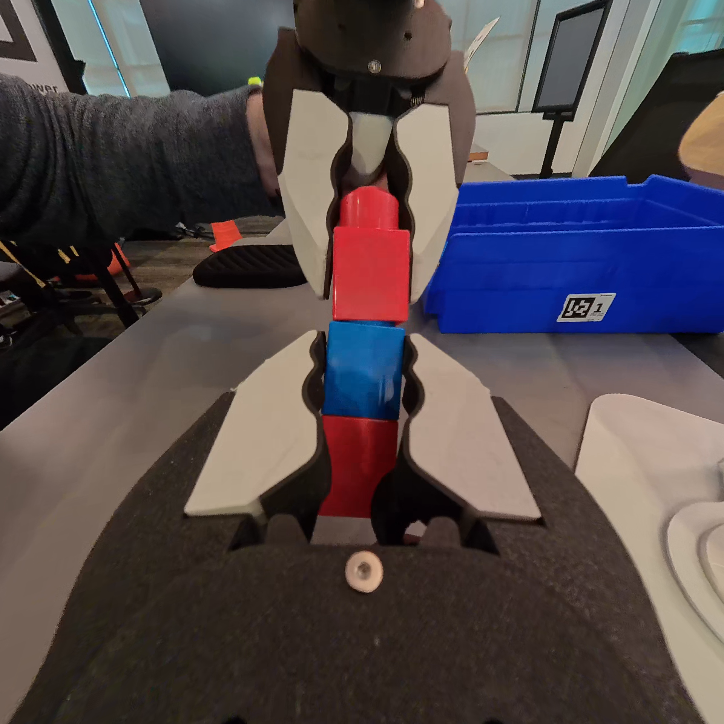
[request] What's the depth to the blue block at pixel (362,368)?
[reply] 12.3 centimetres
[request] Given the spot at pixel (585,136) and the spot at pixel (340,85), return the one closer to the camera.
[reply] the spot at pixel (340,85)
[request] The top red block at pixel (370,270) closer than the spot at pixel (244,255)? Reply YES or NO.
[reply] YES
